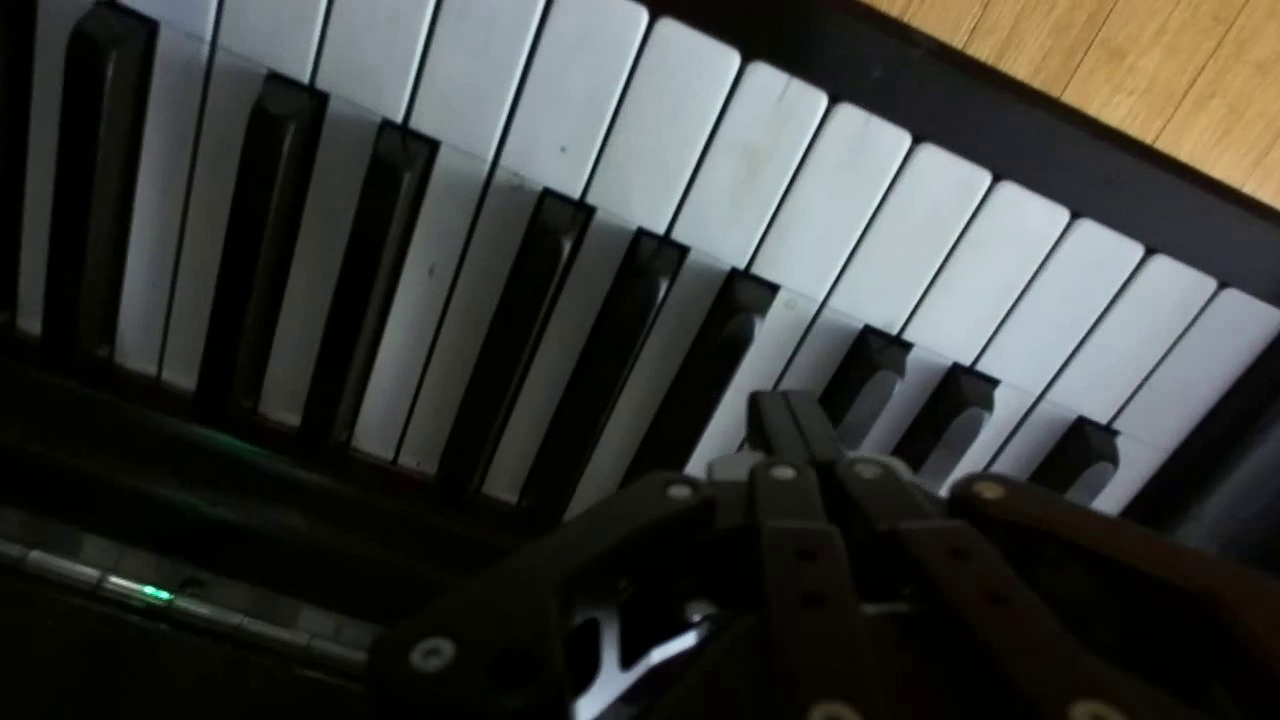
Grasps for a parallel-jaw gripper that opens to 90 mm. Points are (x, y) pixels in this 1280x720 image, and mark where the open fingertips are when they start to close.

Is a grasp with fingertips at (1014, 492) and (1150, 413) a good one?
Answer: No

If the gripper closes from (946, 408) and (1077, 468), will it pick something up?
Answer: No

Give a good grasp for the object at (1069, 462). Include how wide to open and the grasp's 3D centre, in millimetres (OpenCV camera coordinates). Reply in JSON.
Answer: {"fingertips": [[1032, 431], [1126, 479]], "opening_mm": 35, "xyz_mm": [127, 27, 214]}

